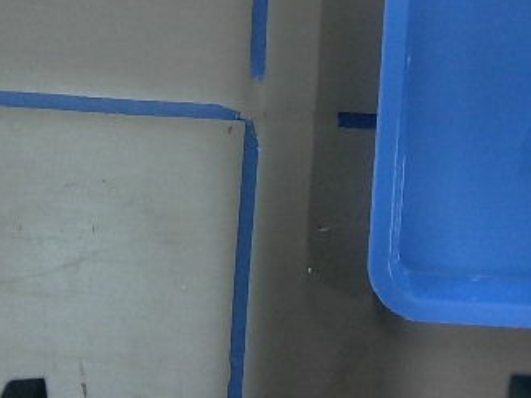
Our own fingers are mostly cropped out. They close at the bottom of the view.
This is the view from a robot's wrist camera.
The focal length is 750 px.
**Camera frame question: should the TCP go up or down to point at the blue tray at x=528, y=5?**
up

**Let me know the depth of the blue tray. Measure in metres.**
roughly 0.493 meters

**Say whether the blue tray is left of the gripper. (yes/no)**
no

